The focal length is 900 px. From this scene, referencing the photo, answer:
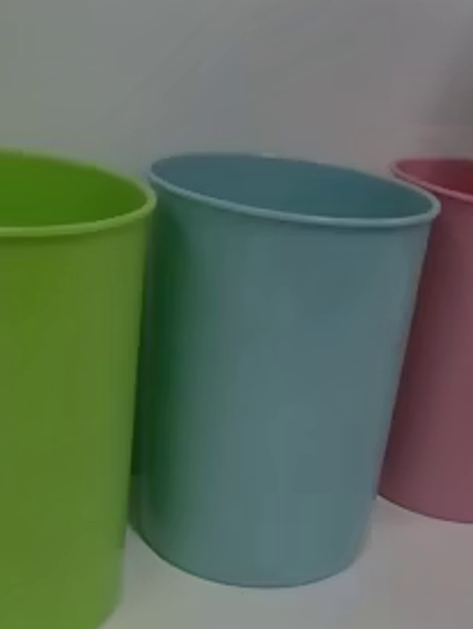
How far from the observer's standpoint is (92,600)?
0.437 metres

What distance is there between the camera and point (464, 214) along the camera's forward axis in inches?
20.46

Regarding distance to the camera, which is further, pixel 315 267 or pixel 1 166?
pixel 1 166

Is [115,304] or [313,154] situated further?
[313,154]

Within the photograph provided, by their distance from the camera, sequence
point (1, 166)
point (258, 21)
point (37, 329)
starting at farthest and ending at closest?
point (258, 21)
point (1, 166)
point (37, 329)

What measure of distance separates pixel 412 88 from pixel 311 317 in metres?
0.276

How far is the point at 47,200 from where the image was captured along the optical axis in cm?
49.6

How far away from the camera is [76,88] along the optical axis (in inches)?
21.15

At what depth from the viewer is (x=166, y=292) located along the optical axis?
466 millimetres

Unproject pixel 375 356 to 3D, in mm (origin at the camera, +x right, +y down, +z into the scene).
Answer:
(72, 22, 466)

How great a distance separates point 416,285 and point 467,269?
0.049 meters

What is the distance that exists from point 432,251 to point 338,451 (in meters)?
0.142

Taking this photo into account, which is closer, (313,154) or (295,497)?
(295,497)

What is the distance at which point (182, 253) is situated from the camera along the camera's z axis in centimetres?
45.3

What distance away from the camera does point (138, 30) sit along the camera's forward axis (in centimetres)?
54.6

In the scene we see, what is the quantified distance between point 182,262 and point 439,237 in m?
0.167

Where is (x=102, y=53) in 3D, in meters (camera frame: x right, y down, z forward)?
(-0.073, -0.144, 0.540)

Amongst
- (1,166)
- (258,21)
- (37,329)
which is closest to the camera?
(37,329)

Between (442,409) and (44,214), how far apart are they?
0.857ft

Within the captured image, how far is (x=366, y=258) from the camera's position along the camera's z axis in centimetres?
43.5

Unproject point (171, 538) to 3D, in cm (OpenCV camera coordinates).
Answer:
(-3.7, 12.6, 50.4)

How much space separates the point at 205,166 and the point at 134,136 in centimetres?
4.5

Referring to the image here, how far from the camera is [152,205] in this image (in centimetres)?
40.9
